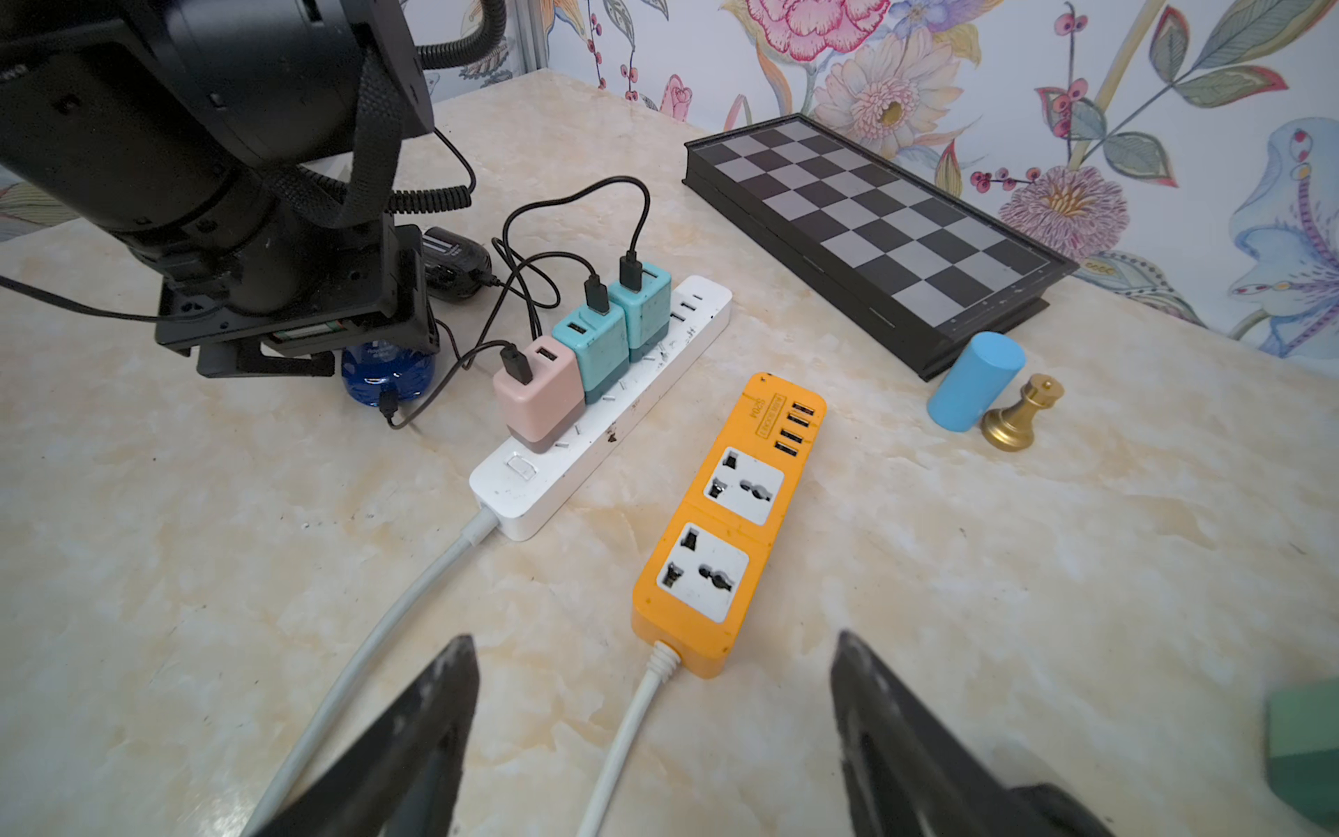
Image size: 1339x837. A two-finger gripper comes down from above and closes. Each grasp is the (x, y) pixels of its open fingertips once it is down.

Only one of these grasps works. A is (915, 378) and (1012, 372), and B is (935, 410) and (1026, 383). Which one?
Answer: A

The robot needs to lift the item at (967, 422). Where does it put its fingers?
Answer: [[932, 364], [1013, 411]]

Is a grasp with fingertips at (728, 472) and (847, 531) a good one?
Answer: No

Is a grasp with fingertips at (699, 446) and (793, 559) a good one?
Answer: Yes

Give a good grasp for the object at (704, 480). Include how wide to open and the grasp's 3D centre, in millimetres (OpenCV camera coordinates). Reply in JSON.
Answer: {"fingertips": [[656, 522], [778, 592]], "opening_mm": 71, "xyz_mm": [32, 76, 247]}

